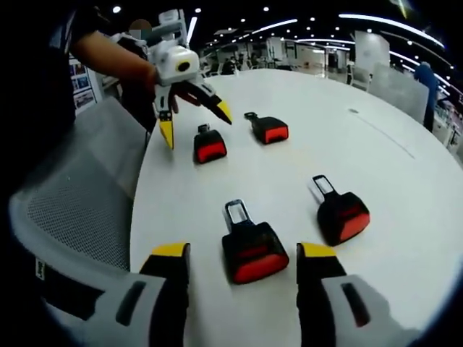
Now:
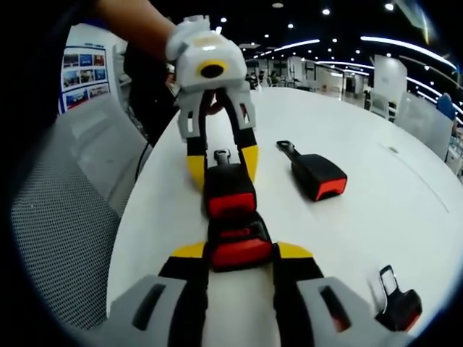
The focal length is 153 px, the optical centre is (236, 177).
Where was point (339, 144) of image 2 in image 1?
[298, 110]
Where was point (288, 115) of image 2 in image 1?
[259, 93]
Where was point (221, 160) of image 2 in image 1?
[203, 130]
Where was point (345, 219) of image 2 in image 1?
[290, 153]
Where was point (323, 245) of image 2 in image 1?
[271, 167]
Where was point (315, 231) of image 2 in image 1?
[265, 160]
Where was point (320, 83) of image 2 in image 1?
[301, 61]
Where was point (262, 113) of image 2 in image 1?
[237, 94]
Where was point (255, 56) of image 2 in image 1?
[233, 40]
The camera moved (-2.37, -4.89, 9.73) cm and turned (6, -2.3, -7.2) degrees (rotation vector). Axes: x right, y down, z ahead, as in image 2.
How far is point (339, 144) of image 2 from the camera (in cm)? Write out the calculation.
Same point in image 1: (298, 110)
Lens distortion: too large to triangulate
Estimated depth ≈ 27.7 cm
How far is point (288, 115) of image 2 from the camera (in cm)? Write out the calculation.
Same point in image 1: (259, 93)
Lens distortion: too large to triangulate
Estimated depth ≈ 45.7 cm
